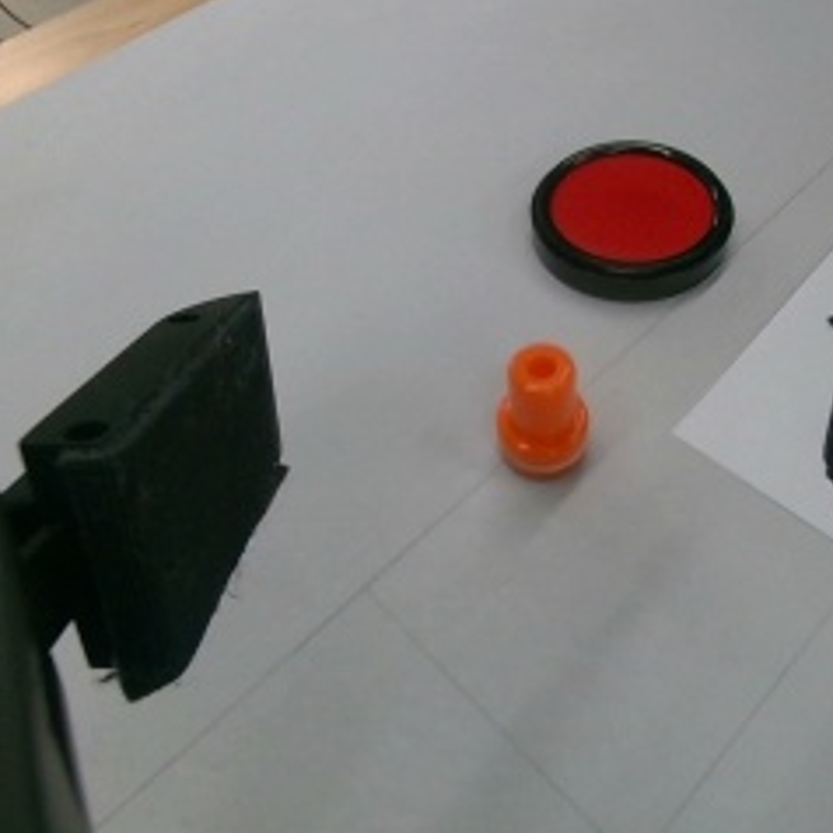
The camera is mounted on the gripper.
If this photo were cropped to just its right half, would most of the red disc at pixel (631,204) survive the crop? yes
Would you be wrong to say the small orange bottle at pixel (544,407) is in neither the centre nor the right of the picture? yes
